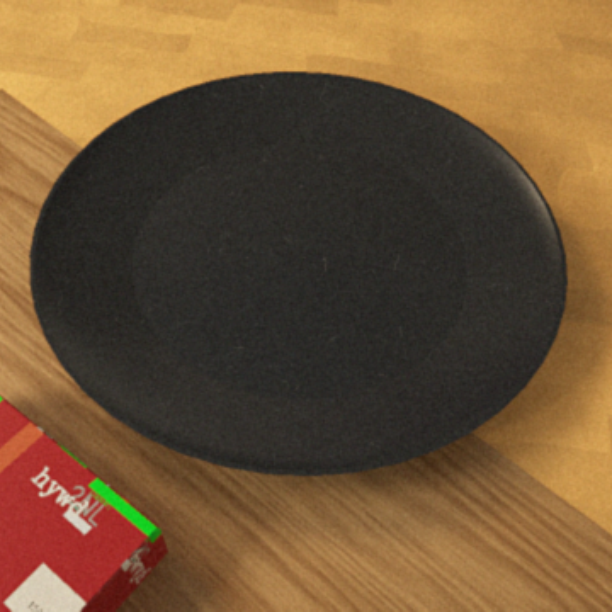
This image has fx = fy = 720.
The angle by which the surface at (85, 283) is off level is 22 degrees.
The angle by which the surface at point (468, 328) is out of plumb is 70 degrees.
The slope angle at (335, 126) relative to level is 21 degrees.
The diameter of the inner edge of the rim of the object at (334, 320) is 0.255 m.
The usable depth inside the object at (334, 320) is 0.019 m.
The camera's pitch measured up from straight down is 37 degrees.
